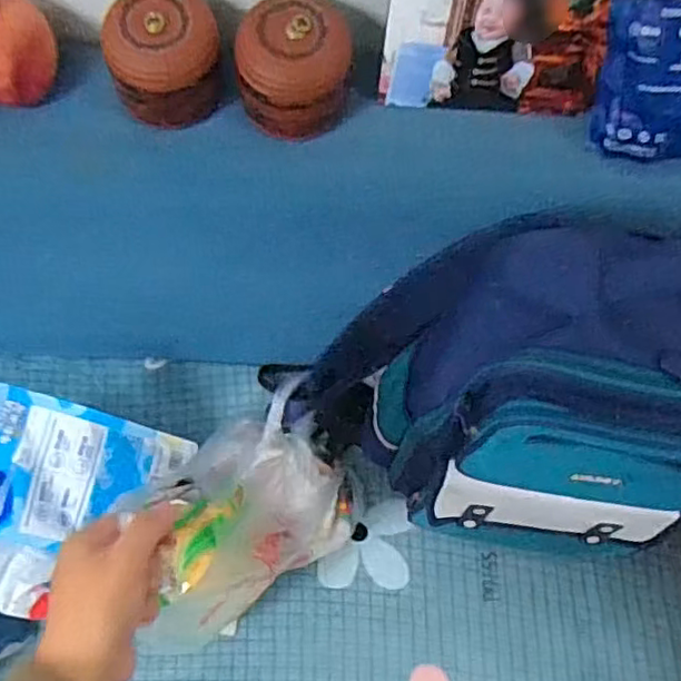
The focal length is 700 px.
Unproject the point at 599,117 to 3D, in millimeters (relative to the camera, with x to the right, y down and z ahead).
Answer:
(235, -200, 688)

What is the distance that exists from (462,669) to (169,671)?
34.5 cm

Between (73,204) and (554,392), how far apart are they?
569 mm

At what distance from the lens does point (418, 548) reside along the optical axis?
84.1 centimetres

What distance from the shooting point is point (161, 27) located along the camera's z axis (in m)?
0.624

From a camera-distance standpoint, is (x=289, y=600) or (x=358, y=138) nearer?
(x=358, y=138)

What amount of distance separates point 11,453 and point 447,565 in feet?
1.699

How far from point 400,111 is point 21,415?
489mm

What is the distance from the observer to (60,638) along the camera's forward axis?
1.114 feet

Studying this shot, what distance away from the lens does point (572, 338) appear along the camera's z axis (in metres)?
0.542

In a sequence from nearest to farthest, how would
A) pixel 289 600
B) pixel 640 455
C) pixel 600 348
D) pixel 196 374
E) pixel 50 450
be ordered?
pixel 600 348, pixel 640 455, pixel 50 450, pixel 289 600, pixel 196 374

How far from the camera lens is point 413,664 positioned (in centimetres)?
79.8

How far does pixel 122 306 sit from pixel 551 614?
64.5cm

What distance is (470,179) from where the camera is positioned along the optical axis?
73.7cm

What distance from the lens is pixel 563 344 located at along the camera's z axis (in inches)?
21.41

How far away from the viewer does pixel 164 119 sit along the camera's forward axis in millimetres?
651

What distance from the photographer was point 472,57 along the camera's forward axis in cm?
67.5

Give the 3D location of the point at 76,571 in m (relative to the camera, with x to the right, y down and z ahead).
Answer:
(-0.146, 0.128, 0.368)

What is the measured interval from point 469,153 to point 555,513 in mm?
374

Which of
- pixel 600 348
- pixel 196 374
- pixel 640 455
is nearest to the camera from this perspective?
pixel 600 348

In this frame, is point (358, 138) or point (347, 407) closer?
point (358, 138)

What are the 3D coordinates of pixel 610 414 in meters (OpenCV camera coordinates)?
(0.212, 0.060, 0.562)

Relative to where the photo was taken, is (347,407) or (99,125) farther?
(347,407)
